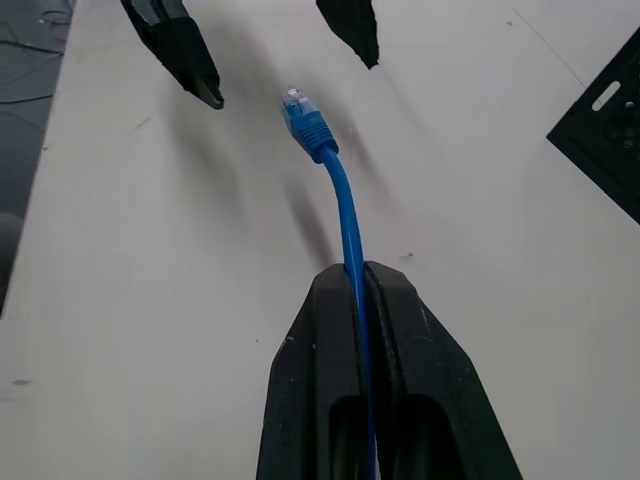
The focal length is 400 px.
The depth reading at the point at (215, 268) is 17.1cm.
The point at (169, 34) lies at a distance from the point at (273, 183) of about 8.1cm.
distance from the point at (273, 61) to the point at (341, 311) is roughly 22.5cm
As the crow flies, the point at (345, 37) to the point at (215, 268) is 12.3cm.
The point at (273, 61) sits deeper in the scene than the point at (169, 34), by 10.8cm.
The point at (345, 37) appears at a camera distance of 18.4cm.
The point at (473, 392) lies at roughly 6.1cm from the camera.
